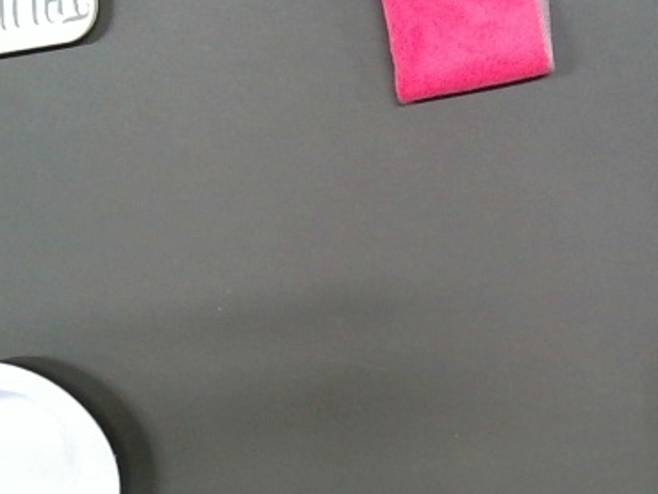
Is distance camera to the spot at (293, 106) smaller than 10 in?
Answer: No
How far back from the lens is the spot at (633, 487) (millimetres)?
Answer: 579
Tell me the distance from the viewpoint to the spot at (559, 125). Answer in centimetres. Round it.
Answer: 52
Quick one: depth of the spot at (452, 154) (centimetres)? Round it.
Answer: 55
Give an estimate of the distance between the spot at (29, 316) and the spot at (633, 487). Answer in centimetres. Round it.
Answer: 58
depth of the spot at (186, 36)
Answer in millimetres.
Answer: 580
